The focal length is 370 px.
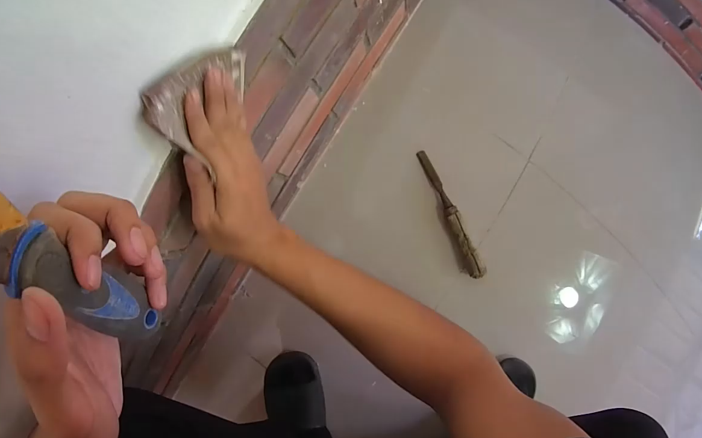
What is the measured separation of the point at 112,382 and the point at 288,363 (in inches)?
19.43

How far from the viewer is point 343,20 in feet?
1.37

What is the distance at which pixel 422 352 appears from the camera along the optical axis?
321 mm

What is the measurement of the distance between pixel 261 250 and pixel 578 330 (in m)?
1.67

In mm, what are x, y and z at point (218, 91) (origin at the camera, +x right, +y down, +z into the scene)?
(-102, -106, 274)

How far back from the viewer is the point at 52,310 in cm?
8.2

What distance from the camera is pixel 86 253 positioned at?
11.7 centimetres

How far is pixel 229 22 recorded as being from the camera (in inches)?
10.31

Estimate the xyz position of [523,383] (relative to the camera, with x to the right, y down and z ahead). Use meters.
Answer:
(0.317, 0.272, 0.553)

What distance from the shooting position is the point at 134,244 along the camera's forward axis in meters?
0.13

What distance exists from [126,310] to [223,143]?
0.18 metres

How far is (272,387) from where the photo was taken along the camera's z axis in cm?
63.0

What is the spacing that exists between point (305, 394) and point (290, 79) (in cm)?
51.8

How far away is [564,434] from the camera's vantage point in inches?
8.36

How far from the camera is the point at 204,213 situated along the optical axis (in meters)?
0.30

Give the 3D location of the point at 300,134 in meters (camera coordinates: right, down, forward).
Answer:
(-0.069, -0.121, 0.514)

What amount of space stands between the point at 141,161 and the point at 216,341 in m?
0.71
